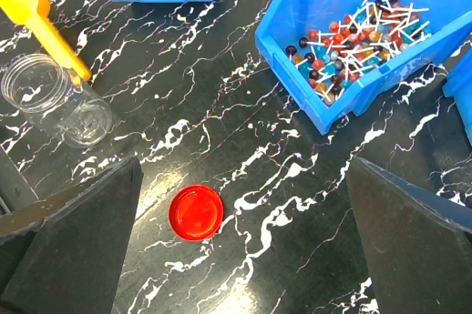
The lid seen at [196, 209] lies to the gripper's left.
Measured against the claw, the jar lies left.
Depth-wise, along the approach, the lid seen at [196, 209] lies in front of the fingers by eleven centimetres.
